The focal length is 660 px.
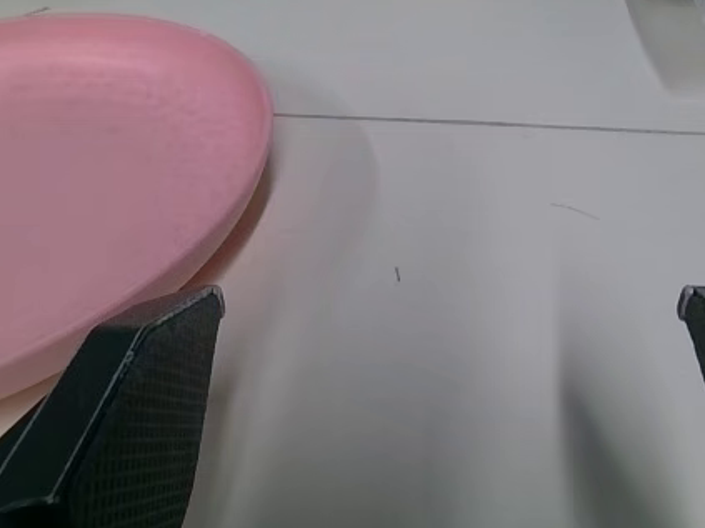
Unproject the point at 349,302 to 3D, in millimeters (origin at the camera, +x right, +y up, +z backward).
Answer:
(-1, -10, -171)

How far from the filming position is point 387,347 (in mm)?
160

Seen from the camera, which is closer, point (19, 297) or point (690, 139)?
point (19, 297)

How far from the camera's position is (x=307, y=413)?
14.5 cm

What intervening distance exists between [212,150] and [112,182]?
33mm

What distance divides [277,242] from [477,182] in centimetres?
6.8

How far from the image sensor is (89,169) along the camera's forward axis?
0.218 meters

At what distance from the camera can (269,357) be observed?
158 millimetres

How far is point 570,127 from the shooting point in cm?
23.8

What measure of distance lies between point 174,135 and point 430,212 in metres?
0.093

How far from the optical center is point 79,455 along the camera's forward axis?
61 mm

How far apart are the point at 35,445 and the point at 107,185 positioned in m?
0.160

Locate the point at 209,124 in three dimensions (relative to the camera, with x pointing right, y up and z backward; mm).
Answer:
(-49, 48, -226)

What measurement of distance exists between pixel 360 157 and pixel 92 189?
87 millimetres

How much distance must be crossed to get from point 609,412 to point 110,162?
0.558 ft

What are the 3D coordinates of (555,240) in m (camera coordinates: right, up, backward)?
(0.058, 0.007, -0.188)

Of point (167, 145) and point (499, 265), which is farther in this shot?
point (167, 145)

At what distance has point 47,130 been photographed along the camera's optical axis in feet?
0.786

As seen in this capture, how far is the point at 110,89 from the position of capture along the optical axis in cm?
24.9

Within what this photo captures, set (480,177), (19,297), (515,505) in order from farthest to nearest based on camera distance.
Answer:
(480,177) → (19,297) → (515,505)

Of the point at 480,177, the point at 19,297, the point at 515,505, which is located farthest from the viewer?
the point at 480,177

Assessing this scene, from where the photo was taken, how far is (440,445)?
13.9 cm

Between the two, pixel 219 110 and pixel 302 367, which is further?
pixel 219 110
